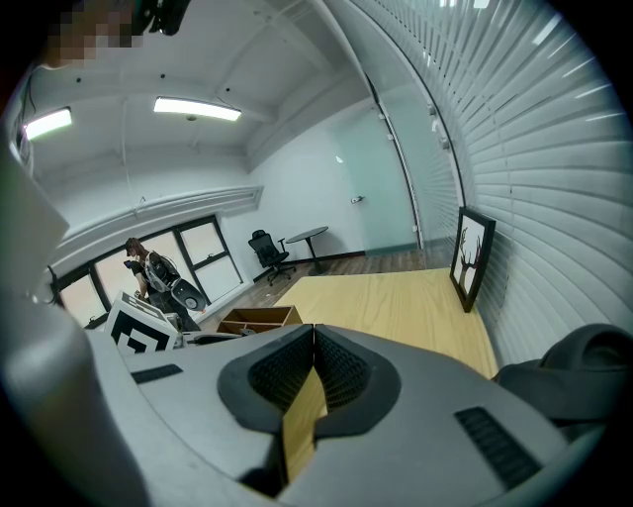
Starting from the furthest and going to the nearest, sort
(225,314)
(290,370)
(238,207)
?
(238,207)
(225,314)
(290,370)

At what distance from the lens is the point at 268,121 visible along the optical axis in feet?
7.93

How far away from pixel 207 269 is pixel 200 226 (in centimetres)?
95.6

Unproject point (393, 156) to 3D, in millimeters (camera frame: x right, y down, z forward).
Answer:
(1143, -1416, 1878)

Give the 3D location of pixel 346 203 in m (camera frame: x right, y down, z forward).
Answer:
(0.519, -0.835, 2.505)

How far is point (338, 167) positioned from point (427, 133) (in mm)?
2213

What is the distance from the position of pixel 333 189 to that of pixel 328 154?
24.37 inches

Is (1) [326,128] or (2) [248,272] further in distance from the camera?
(2) [248,272]

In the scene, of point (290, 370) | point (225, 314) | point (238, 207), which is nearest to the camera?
point (290, 370)

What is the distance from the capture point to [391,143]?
5.923ft

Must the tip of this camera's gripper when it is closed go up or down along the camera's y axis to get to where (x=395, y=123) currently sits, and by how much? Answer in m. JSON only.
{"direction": "up", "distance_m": 1.050}

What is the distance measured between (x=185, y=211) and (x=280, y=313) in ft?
10.18

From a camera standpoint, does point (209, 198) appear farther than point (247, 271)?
No

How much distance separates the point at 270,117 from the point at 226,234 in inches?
105.94

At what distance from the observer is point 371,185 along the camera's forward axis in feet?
7.21

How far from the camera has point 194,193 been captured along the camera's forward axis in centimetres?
208.0

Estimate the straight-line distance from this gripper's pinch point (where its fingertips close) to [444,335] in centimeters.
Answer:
30.6

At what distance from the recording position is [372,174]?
2.13 metres

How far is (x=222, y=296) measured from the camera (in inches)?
115.78

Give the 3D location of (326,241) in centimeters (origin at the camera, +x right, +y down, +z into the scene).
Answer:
(20.1, -20.7, 297.5)

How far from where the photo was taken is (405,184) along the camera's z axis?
1954mm

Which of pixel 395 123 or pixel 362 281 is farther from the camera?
pixel 395 123

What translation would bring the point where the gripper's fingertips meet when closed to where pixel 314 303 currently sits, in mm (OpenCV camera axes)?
(-2, 120, 373)

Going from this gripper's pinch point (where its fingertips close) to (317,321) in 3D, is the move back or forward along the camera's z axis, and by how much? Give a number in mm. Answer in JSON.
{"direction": "forward", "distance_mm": 286}

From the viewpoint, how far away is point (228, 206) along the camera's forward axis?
10.193 ft

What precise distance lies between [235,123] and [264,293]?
3554 mm

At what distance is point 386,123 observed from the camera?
171.0 cm
